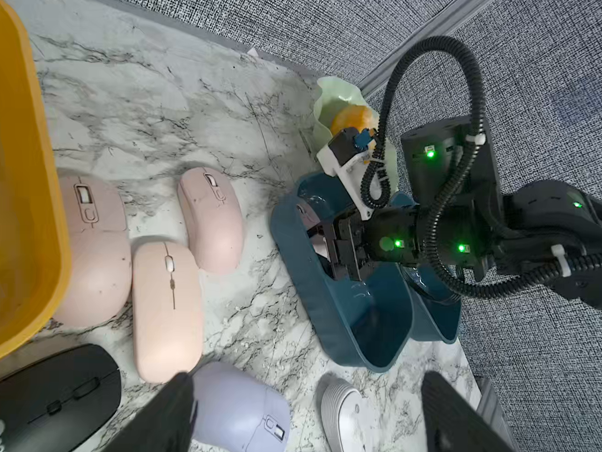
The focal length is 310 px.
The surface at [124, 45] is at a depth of 0.325 m.
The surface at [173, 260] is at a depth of 0.272 m.
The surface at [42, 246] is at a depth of 0.206 m.
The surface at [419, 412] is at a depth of 0.489 m.
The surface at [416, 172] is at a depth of 0.246 m.
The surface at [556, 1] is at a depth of 0.529 m.
